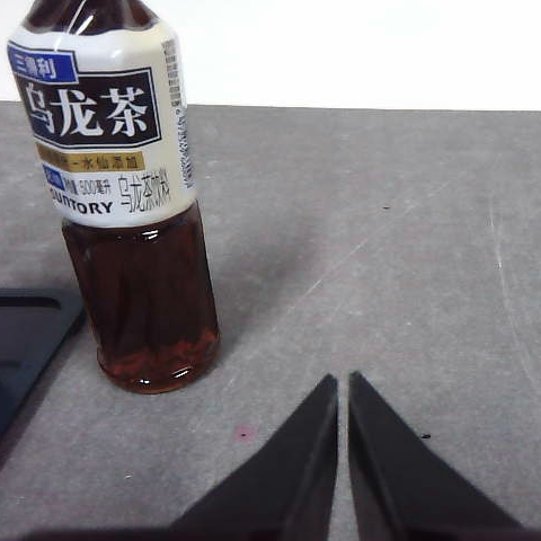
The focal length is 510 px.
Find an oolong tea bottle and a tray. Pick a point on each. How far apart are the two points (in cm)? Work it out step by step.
Oolong tea bottle: at (130, 215), depth ≈ 21.0 cm
Tray: at (16, 339), depth ≈ 29.1 cm
Difference across the image ≈ 11.6 cm
Depth difference = 29.1 - 21.0 = 8.1 cm
Total distance = sqrt(difference across the image^2 + depth difference^2) = sqrt(11.6^2 + 8.1^2) = 14.1 cm
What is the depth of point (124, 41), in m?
0.181
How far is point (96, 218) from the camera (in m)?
0.209
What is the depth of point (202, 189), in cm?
46.5
